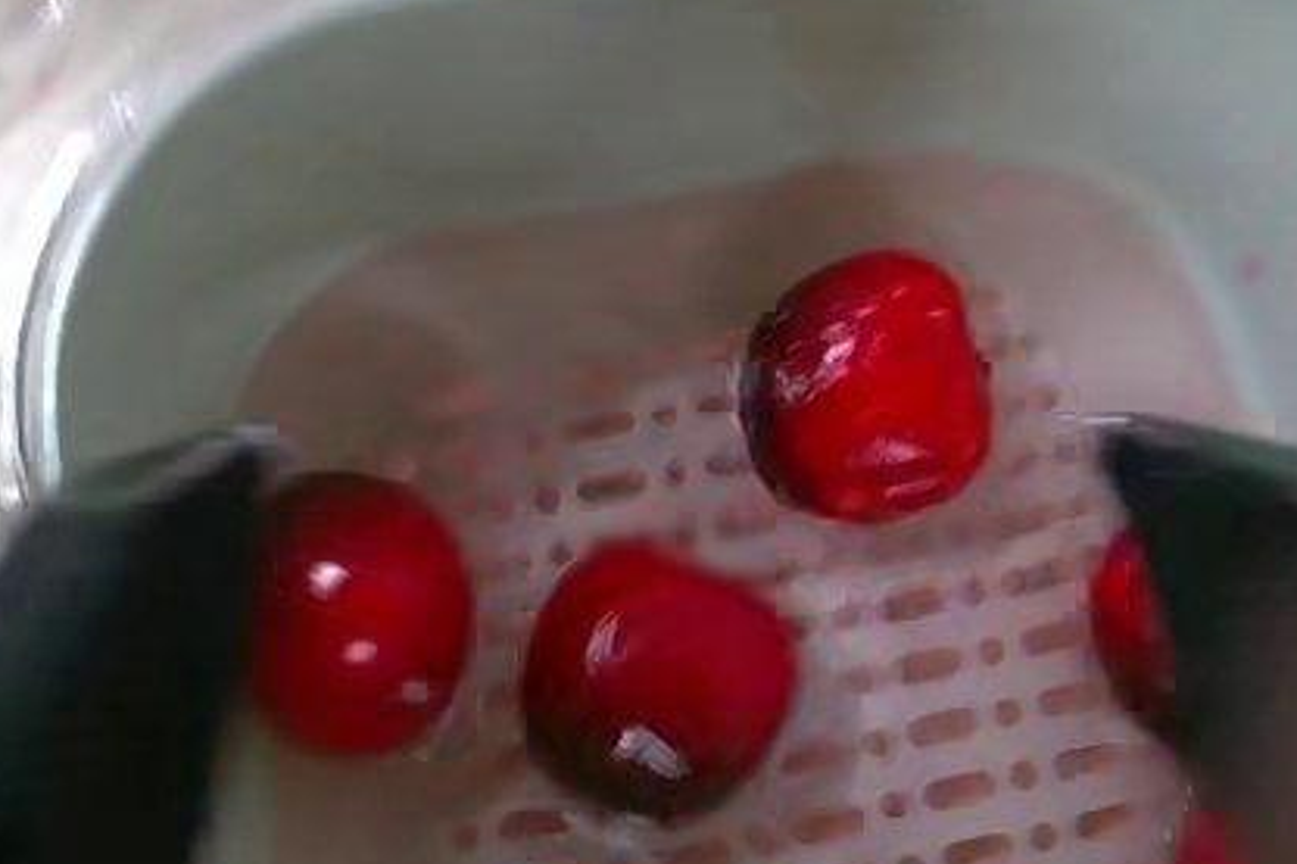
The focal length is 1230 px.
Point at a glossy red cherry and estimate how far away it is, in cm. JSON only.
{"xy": [865, 375], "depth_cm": 14.4}
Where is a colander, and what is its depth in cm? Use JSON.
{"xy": [462, 235], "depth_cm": 16.1}
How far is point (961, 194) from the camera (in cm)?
15.8
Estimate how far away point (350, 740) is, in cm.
12.8
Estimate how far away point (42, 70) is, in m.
0.18
